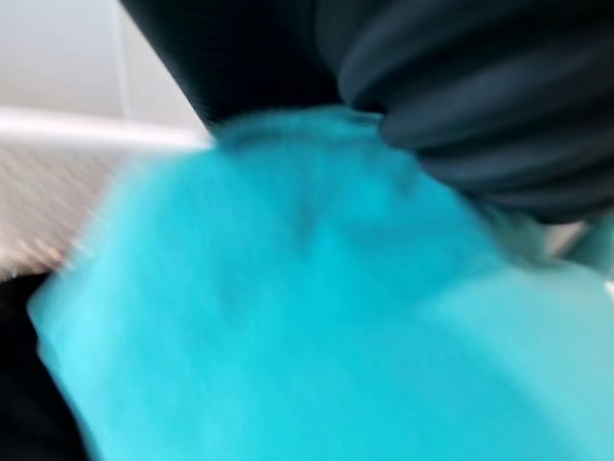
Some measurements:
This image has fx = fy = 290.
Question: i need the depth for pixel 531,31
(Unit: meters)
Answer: about 0.071 meters

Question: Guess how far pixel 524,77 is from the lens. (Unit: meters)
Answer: about 0.074 meters

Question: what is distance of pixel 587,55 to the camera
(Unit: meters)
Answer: about 0.068 meters

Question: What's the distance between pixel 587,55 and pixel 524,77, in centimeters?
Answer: about 1.3 centimeters

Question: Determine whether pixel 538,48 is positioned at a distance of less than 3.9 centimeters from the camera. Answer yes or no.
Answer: no

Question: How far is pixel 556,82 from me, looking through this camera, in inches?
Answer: about 2.8 inches

